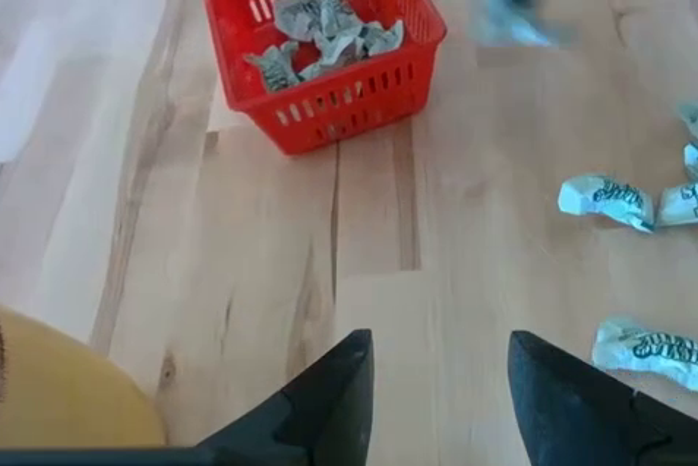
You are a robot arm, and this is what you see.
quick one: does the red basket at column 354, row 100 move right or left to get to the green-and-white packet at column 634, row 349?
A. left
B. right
B
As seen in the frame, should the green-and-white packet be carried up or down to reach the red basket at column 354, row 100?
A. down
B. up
B
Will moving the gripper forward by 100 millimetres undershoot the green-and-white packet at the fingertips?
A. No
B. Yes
A
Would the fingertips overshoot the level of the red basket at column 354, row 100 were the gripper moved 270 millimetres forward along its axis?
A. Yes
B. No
A
